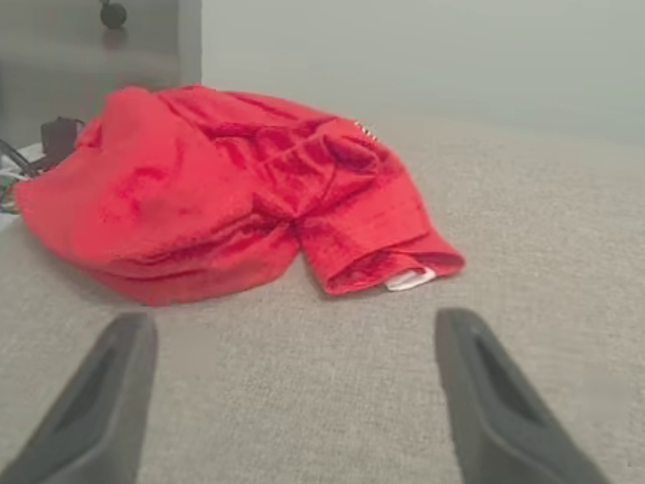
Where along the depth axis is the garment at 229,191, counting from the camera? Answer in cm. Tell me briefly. It's about 30.3cm away.
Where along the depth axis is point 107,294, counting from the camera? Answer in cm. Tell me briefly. It's about 31.5cm away.
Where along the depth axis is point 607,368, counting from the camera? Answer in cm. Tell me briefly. It's about 28.1cm away.
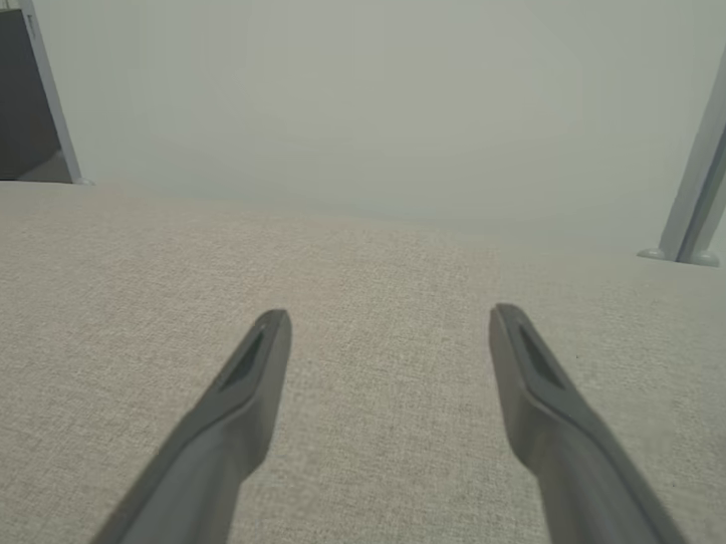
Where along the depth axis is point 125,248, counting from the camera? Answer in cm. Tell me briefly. It's about 38.6cm away.
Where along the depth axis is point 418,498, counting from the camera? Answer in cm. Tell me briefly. It's about 21.0cm away.
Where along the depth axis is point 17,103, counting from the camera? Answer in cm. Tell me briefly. It's about 118.0cm away.
